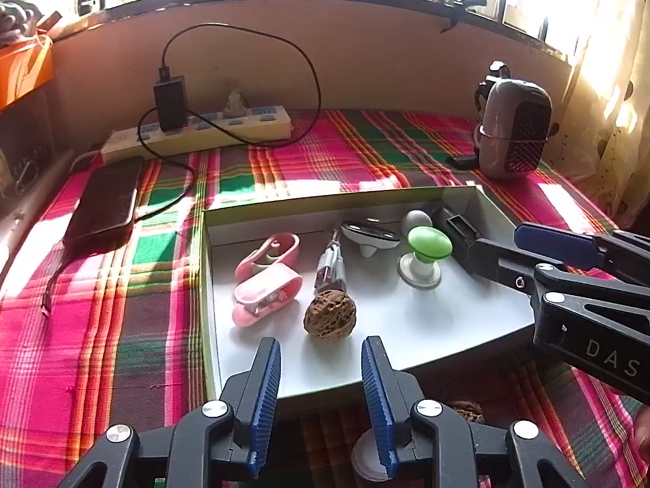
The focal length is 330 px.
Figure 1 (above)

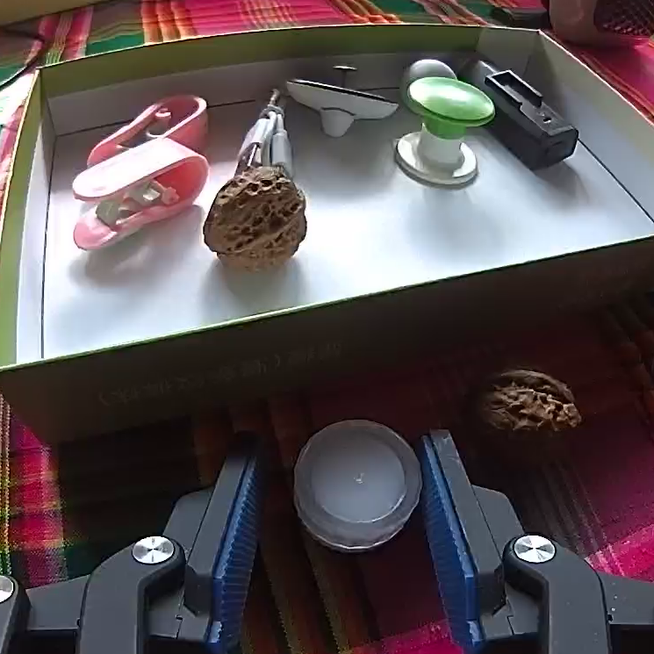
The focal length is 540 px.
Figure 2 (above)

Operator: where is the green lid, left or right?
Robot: Right
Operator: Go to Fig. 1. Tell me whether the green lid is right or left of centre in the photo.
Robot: Right
